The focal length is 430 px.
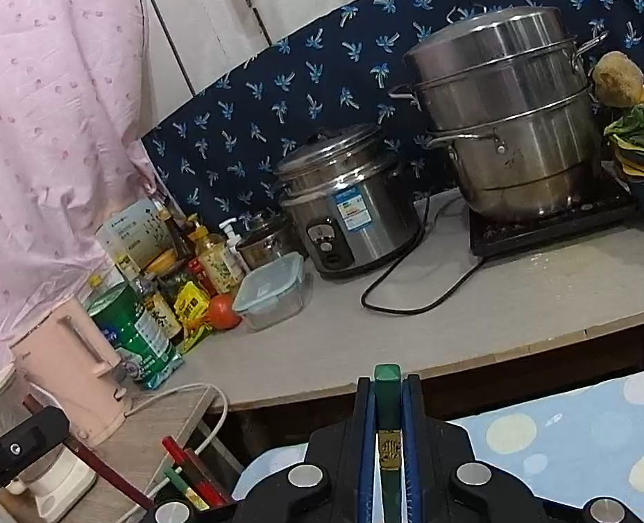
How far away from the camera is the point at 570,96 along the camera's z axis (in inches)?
20.18

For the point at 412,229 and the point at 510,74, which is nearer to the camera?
the point at 510,74

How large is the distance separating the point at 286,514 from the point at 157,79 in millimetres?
1372

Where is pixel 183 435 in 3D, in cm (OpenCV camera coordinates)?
(-21.4, 25.2, 58.3)

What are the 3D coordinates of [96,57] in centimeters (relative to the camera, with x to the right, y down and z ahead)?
(-64.2, -56.1, 97.6)

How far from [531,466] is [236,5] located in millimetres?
1217

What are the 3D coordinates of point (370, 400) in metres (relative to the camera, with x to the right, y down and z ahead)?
(0.012, 0.036, 0.107)

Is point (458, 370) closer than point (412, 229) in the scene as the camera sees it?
Yes

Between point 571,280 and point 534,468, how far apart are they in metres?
0.281

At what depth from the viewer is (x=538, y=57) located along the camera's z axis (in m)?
0.492

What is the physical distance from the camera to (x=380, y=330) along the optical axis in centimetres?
63.3

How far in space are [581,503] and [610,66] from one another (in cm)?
67.3

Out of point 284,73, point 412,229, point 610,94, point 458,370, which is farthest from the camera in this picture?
point 284,73

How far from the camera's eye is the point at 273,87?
99.5 centimetres

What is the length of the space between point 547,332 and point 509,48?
1.253 feet

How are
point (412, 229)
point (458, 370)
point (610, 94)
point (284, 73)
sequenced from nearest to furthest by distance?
point (458, 370)
point (610, 94)
point (412, 229)
point (284, 73)

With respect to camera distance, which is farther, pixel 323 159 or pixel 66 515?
pixel 323 159

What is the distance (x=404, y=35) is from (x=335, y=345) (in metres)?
0.674

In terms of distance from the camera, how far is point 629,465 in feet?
0.901

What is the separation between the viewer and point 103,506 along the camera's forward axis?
1.610 ft

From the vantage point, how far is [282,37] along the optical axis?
103.2 centimetres

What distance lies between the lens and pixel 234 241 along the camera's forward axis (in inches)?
43.84

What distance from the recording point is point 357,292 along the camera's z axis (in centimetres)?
78.3
